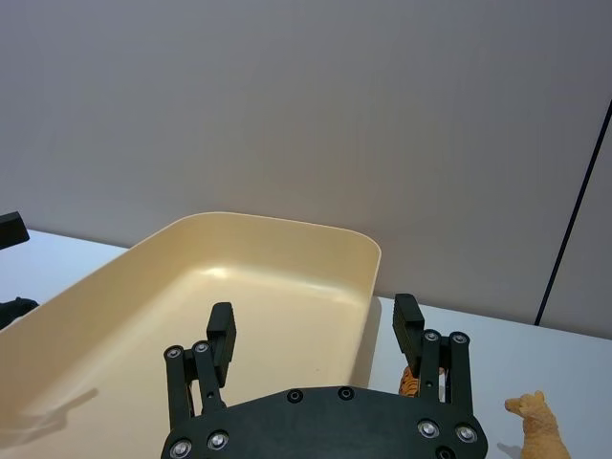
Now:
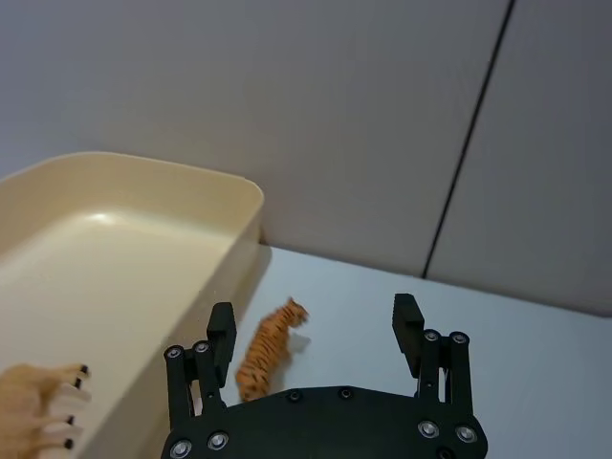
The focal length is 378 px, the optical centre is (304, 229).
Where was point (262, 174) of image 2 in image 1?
[373, 228]
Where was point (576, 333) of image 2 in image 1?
out of view
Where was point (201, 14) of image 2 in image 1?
[328, 90]
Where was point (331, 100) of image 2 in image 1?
[448, 159]
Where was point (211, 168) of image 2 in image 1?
[323, 224]
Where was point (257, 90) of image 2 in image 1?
[376, 152]
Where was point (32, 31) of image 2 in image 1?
[171, 112]
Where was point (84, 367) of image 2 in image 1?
hidden
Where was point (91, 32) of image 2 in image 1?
[224, 109]
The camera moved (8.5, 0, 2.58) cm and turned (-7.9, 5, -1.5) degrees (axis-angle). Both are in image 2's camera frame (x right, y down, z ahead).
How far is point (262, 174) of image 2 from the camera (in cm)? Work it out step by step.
In image 1: (373, 228)
Lens distortion: small
Without the rotation = (373, 228) rotated by (7.9, -5, 1.5) degrees = (340, 177)
Shift in x = 340 - 262 = 78 px
Pixels from centre = 340 - 304 = 36 px
Depth = (focal length * move right - pixels from centre * move ahead) / shift = (378 * 8.5 - 36 * 2.58) / 78 = (3213 - 92.88) / 78 = 3120.12 / 78 = 40.0 cm
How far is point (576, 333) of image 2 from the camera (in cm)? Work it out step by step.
In image 1: out of view, so can't triangulate
Depth by eye ≈ 35.6 cm
